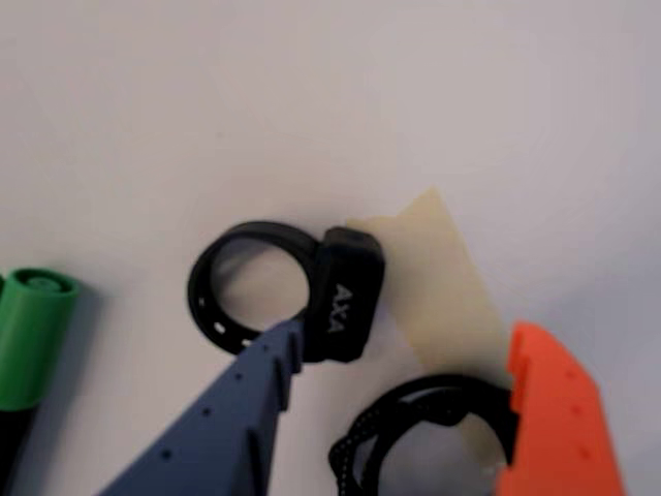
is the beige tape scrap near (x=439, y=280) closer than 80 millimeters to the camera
no
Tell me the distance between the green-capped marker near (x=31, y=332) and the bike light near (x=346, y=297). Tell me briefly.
roughly 61 millimeters
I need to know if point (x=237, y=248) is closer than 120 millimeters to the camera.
no
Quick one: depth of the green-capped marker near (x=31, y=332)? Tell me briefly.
I'd estimate 172 millimeters.
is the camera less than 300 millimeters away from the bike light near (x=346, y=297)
yes
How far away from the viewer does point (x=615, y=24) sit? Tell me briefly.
Point (x=615, y=24) sits about 176 millimeters away.
